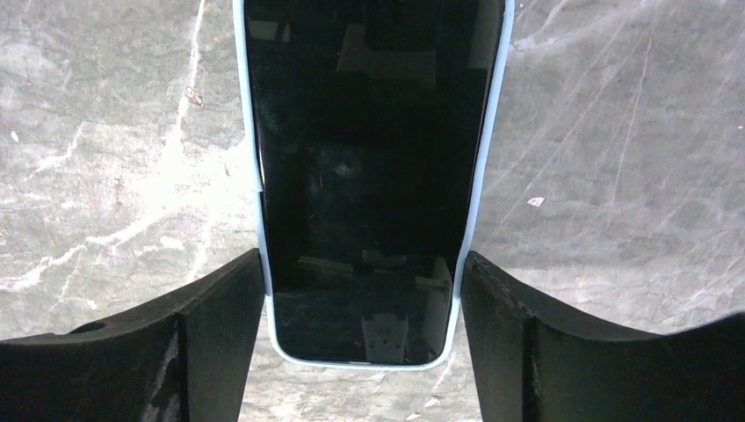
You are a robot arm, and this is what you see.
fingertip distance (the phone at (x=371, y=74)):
7 cm
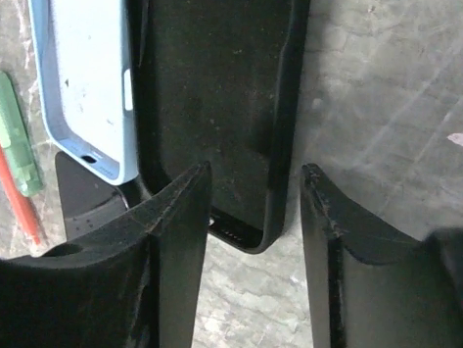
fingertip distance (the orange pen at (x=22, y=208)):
24 cm
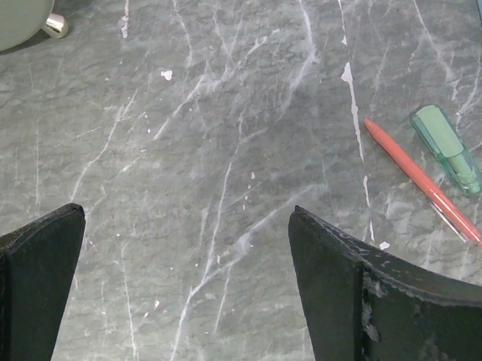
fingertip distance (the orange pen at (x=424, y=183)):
26 cm
